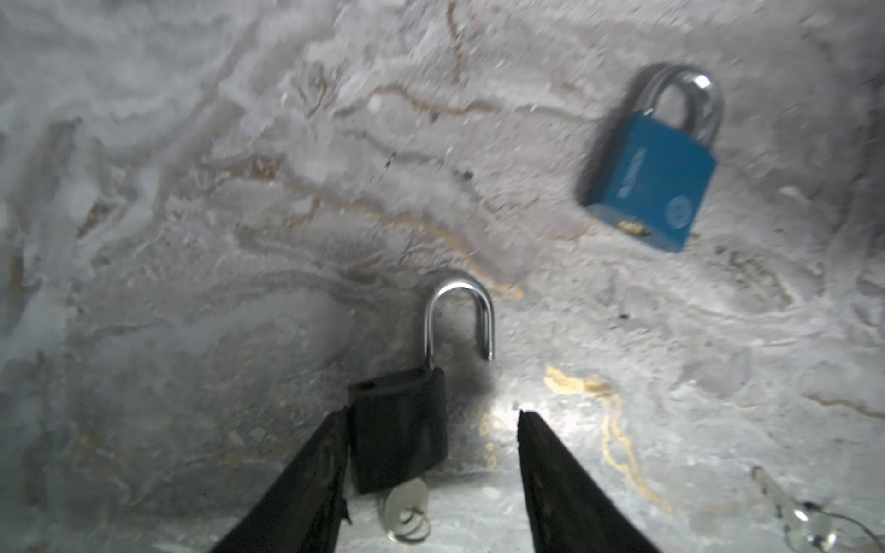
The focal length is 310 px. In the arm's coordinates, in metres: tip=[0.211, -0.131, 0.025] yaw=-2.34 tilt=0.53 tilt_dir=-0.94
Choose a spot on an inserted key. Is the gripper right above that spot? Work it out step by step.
Inserted key: pixel (407, 500)
Spot straight below the gripper: (431, 435)
Offset right in the picture ≈ -0.007 m
Offset up in the picture ≈ -0.024 m
Picture right, in the arm's axes = (cos(yaw), sin(yaw)) = (cos(-2.34), sin(-2.34)) = (-0.696, -0.718)
Picture up, in the arm's axes = (-sin(yaw), cos(yaw)) = (0.718, -0.696)
Move = offset right × picture right + offset up × picture up = -0.007 × (-0.696, -0.718) + (-0.024) × (0.718, -0.696) = (-0.012, 0.022) m
New position = tip + move = (0.211, -0.131) + (-0.012, 0.022) = (0.199, -0.109) m
Distance to move = √((-0.012)² + 0.022²) = 0.025 m
Lined up (within 0.02 m)? 0.025 ≥ 0.02, so no
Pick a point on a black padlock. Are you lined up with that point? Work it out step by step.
Black padlock: pixel (398, 431)
Spot straight below the gripper: (431, 435)
Offset right in the picture ≈ -0.011 m
Offset up in the picture ≈ 0.002 m
Picture right, in the arm's axes = (cos(yaw), sin(yaw)) = (cos(-2.34), sin(-2.34)) = (-0.696, -0.718)
Picture up, in the arm's axes = (-sin(yaw), cos(yaw)) = (0.718, -0.696)
Move = offset right × picture right + offset up × picture up = -0.011 × (-0.696, -0.718) + 0.002 × (0.718, -0.696) = (0.009, 0.007) m
New position = tip + move = (0.211, -0.131) + (0.009, 0.007) = (0.220, -0.124) m
Distance to move = √(0.009² + 0.007²) = 0.011 m
Lined up (within 0.02 m)? 0.011 < 0.02, so yes
